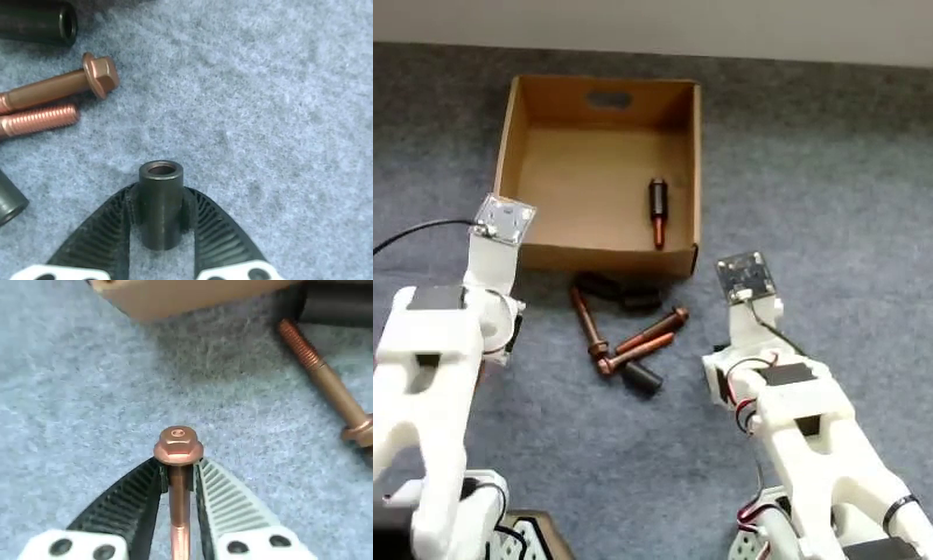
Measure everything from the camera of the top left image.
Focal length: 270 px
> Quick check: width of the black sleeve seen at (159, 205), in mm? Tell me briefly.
roughly 18 millimeters
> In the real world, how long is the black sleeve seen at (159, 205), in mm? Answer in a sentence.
It's 37 millimeters long.
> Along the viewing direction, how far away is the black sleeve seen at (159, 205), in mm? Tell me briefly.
Estimated at 105 millimeters.
